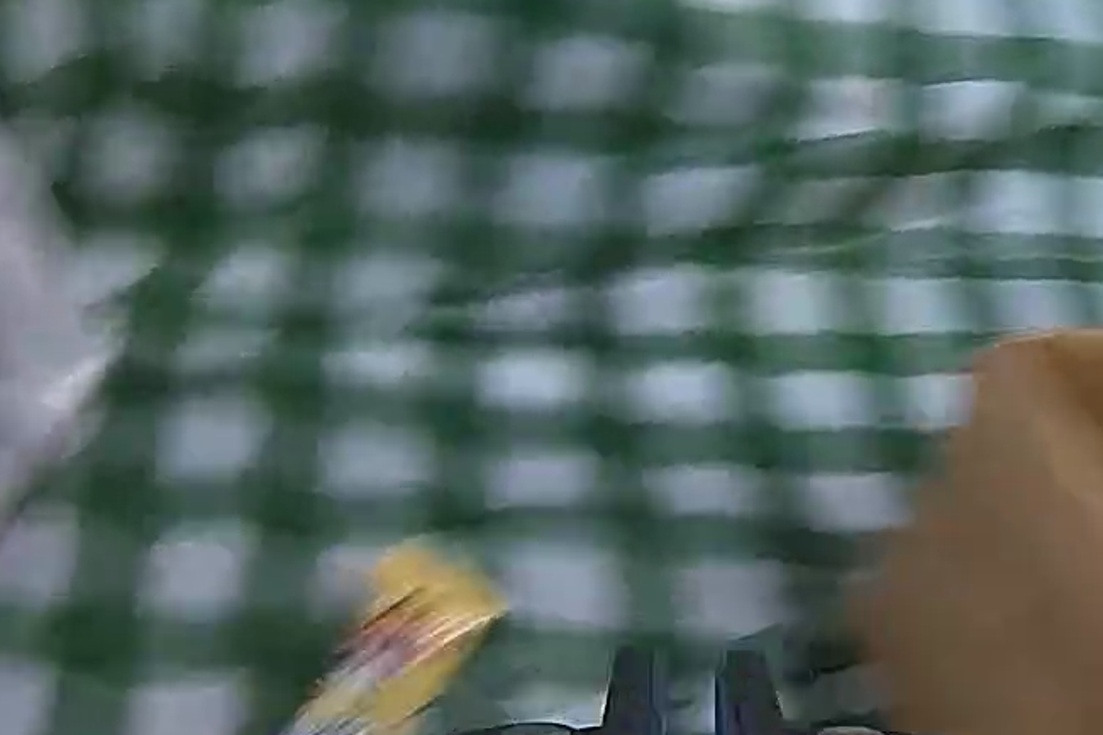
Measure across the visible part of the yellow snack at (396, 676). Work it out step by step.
True span ≈ 2.9 cm
Edge pixels: (345, 640), (432, 702)
Span in the image = √((432 - 345)² + (702 - 640)²) = 107 px
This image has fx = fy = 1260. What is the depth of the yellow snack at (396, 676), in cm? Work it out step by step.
Depth = focal length · true span / span in the image = 1260 · 2.9 / 107 = 34.1 cm
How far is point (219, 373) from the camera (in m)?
0.439
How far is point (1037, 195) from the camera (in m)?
0.607
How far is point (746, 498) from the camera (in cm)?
46.9
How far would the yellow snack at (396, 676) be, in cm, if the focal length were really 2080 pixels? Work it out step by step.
Depth = focal length · true span / span in the image = 2080 · 2.9 / 107 = 56.4 cm
